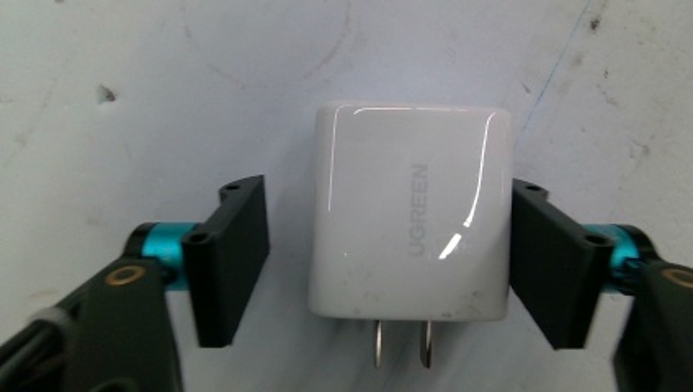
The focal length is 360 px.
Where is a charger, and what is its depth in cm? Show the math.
Position in the image: (412, 244)
Endpoints: (407, 319), (417, 105)
Size in the image = √((417 - 407)² + (319 - 105)²) = 214 px
True size ≈ 4.8 cm
Distance from the camera = focal length · true size / size in the image = 360 · 4.8 / 214 = 8.1 cm
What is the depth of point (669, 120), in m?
0.11
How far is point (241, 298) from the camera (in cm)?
7.7
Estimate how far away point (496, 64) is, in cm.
10.8
